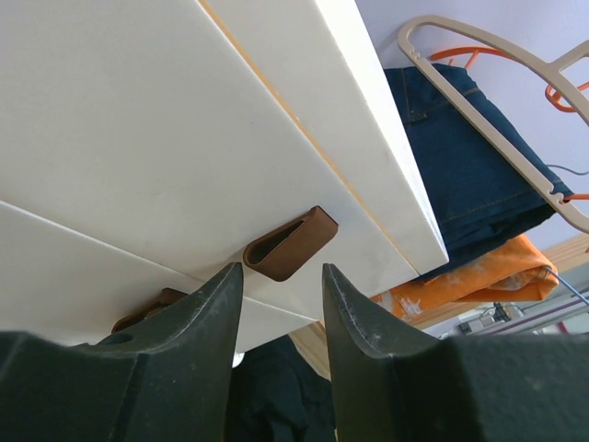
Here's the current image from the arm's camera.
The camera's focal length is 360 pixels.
hey which is further back, the spot at (363, 234) or the brown handle at (291, 241)
spot at (363, 234)
How far do you reckon the spot at (515, 49) is from the brown handle at (291, 241) (centimeters)? Leave out the unit.
51.8
What is the direct line distance between the spot at (84, 226) and the spot at (266, 340) (centimeters)? Leave out the unit.
17.3
Camera distance of the spot at (54, 357) (centimeters)? Leave out the unit.
3.9
Which lies at a shorter distance from the camera: the spot at (84, 226) or the spot at (515, 49)?
spot at (84, 226)
What's the z-distance of the spot at (306, 14) from the camera (centimeters)? Leave out the unit.
7.4
